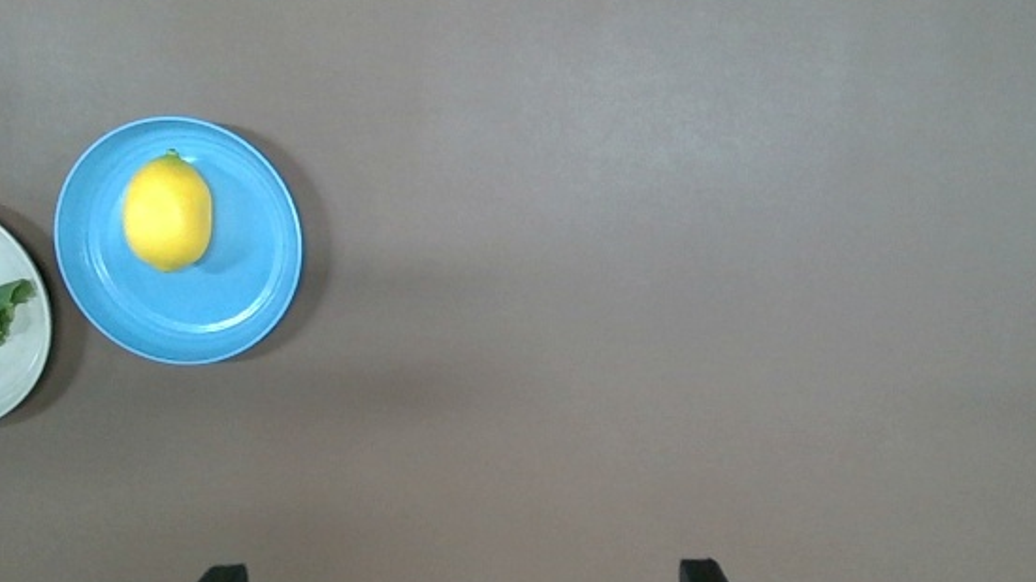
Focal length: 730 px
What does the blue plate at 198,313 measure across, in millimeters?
195 millimeters
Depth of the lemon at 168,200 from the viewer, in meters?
0.529 meters
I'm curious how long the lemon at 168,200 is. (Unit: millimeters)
90 millimeters
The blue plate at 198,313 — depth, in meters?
0.599 meters
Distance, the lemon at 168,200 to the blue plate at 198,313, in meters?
0.109 meters
